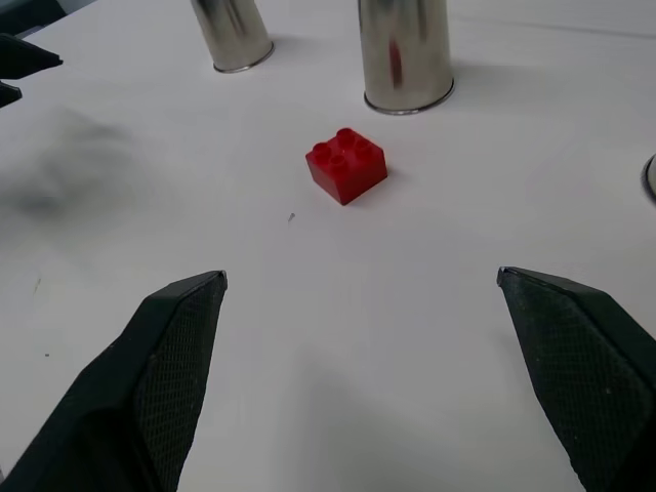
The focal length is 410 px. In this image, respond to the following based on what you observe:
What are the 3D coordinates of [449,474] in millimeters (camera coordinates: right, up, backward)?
(33, -60, -105)

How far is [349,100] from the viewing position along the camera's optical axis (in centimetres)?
27.8

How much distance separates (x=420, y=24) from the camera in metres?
0.221

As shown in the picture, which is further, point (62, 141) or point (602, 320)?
point (62, 141)

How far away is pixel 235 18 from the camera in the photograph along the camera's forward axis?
32.7cm

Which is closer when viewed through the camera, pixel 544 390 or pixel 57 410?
pixel 57 410

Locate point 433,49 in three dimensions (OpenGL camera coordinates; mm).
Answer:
(64, 114, -234)

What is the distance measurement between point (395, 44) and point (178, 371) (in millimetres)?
218

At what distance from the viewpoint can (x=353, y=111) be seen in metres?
0.270

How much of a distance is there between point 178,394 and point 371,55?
0.223 metres

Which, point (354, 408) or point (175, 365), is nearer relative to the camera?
point (175, 365)

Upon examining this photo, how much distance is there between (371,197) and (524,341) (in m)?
0.133

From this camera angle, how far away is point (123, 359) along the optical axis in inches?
2.42

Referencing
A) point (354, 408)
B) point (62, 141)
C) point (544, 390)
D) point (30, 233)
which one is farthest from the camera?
point (62, 141)

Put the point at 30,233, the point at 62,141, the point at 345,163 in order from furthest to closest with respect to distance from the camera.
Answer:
the point at 62,141 > the point at 30,233 > the point at 345,163

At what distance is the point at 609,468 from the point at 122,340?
0.081 m

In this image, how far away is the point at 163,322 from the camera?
0.069 meters

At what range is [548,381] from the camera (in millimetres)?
80

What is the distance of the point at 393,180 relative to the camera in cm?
21.9

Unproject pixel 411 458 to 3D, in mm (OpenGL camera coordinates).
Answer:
(25, -60, -113)

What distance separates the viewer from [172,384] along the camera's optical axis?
67 mm

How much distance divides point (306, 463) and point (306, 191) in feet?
0.480
